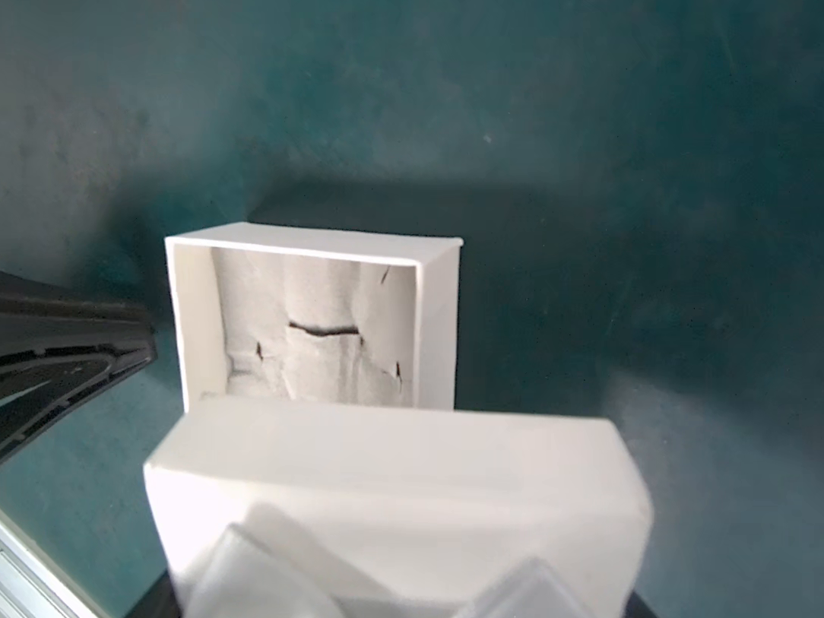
The side of the image the smaller bow box at (422,511) must move toward to reach the white ribboned box at (235,267) is the left.
Toward the smaller bow box at (422,511), the white ribboned box at (235,267) must move in the image in this vertical direction: down.
Relative to the smaller bow box at (422,511), the white ribboned box at (235,267) in camera depth is farther.
